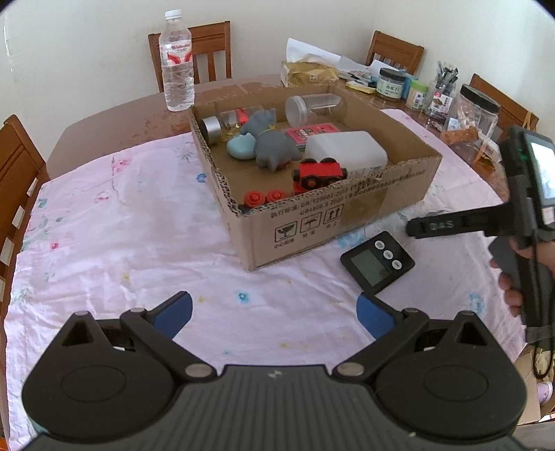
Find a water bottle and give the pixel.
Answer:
[176,62]

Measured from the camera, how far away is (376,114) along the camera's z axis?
0.325 meters

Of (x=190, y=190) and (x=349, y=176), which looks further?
(x=190, y=190)

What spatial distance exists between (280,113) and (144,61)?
3.297ft

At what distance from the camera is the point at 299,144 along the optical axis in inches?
13.16

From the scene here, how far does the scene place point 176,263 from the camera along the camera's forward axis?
234 millimetres

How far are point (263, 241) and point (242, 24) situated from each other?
128.5cm

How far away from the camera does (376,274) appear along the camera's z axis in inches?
8.86

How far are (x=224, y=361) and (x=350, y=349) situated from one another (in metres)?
0.102

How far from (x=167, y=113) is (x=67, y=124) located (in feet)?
3.194

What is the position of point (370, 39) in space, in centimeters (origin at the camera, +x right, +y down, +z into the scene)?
(62.7, -125.2, 123.7)

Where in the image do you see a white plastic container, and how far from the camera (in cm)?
(347, 149), 27.0 cm

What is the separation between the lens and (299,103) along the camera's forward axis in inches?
13.87

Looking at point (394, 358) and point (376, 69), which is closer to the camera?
point (394, 358)

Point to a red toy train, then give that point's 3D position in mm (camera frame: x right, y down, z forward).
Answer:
(319, 173), at (43, -56, 237)

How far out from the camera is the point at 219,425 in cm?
4.0

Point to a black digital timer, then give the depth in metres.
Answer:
[377,263], 0.232 metres

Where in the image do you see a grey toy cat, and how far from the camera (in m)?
[271, 142], 0.278 m

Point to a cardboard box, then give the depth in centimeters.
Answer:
(347, 215), 23.7 centimeters

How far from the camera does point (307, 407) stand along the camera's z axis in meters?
0.047

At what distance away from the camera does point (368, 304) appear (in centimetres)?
12.0

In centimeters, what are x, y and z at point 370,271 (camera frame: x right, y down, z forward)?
(8.9, 3.6, 22.7)

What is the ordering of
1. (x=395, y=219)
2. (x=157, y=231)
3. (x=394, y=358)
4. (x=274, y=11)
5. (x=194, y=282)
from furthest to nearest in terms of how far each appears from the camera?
(x=274, y=11)
(x=395, y=219)
(x=157, y=231)
(x=194, y=282)
(x=394, y=358)
